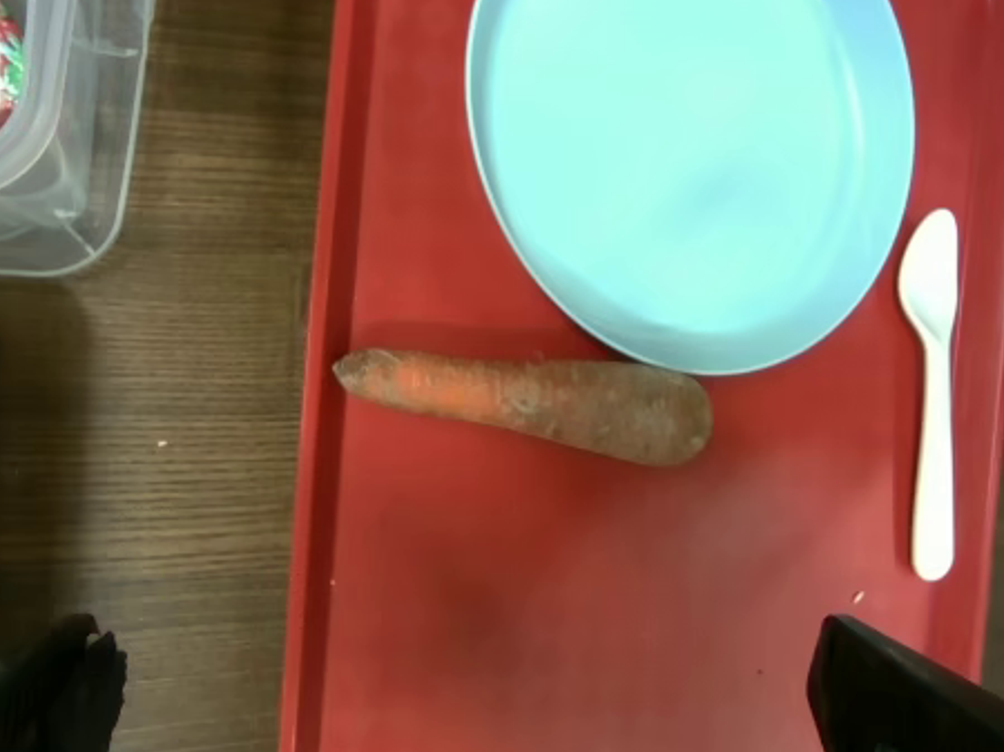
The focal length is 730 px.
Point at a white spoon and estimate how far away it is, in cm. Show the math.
Location: (933, 253)
Edges: (929, 215), (929, 581)
Apparent size = 581 - 215 = 366 px
Real size ≈ 15.8 cm
Depth = focal length × real size / apparent size = 730 × 15.8 / 366 = 31.5 cm
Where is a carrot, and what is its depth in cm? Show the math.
Location: (621, 409)
Edges: (359, 351), (709, 430)
Apparent size = √((709 - 359)² + (430 - 351)²) = 359 px
Real size ≈ 12.0 cm
Depth = focal length × real size / apparent size = 730 × 12.0 / 359 = 24.4 cm
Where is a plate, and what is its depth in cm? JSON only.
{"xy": [694, 117], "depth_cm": 27.1}
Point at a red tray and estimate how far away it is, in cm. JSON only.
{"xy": [561, 603], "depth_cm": 26.8}
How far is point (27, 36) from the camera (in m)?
0.19
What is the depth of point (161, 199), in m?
0.22
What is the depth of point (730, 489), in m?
0.29
